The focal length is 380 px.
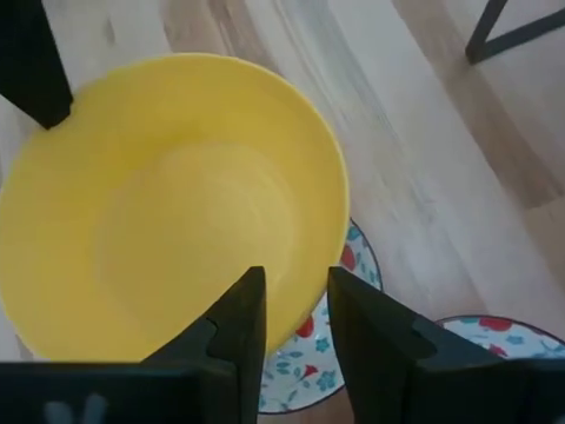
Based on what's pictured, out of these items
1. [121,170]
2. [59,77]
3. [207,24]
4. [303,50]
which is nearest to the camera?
[59,77]

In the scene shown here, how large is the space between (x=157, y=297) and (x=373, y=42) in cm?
24.4

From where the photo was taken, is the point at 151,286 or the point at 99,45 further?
the point at 99,45

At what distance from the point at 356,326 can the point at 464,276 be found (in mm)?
189

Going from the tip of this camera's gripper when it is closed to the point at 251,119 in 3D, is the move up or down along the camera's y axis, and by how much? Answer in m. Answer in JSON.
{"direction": "up", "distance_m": 0.055}

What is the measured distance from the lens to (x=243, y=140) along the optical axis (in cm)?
15.3

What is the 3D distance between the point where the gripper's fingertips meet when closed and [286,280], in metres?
0.030

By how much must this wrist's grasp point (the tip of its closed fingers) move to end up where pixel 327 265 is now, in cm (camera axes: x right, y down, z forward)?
(0.9, -0.3, 0.8)

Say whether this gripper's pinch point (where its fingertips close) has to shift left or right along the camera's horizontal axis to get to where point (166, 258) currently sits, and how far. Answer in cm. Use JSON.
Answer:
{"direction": "left", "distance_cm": 5.1}

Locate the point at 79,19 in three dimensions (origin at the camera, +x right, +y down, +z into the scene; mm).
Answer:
(-189, -178, 343)

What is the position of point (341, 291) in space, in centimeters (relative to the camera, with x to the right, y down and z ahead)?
(1.4, 1.9, 9.1)

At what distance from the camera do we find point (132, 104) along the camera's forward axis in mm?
146

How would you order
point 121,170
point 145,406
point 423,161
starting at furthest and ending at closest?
1. point 423,161
2. point 121,170
3. point 145,406

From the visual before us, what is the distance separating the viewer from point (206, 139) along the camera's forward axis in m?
0.157

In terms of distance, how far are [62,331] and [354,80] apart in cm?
24.7

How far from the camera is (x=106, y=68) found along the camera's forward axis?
0.325 metres

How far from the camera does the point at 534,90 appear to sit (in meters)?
0.264

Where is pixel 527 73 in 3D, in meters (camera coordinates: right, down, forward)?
(0.165, -0.093, 0.267)

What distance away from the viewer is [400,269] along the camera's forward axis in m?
0.250

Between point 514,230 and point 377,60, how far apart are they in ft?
0.491

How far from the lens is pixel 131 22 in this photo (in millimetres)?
332

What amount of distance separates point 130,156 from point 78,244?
4.1 cm

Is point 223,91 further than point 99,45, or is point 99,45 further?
point 99,45

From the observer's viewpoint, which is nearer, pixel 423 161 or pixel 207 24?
pixel 423 161

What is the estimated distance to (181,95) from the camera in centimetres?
14.8

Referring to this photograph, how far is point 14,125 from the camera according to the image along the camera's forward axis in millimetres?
327
